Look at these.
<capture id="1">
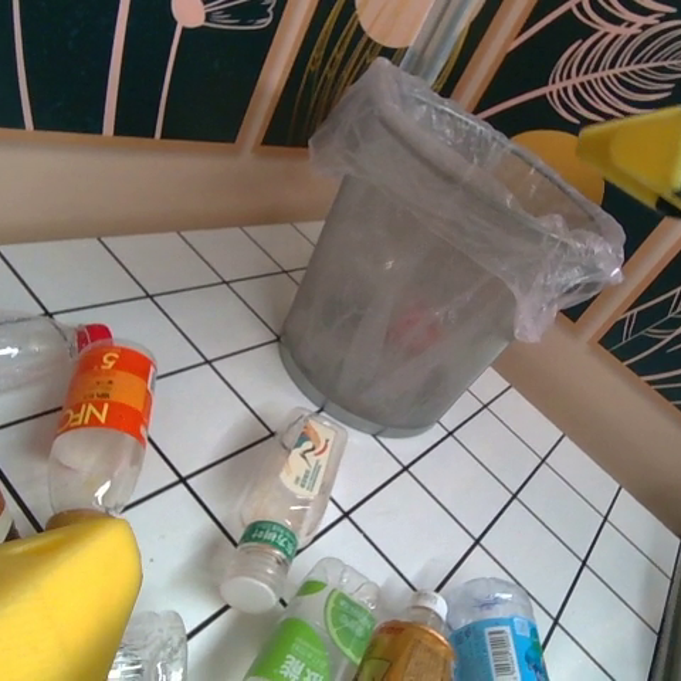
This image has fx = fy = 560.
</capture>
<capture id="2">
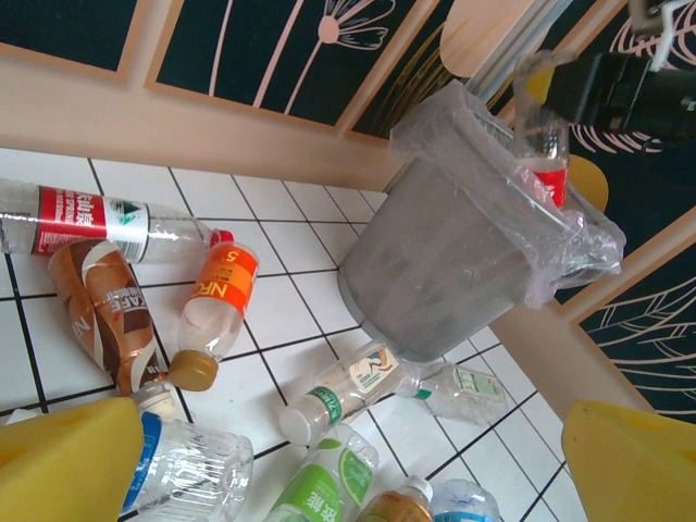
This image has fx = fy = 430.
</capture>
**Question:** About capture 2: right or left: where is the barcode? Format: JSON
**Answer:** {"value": "left"}

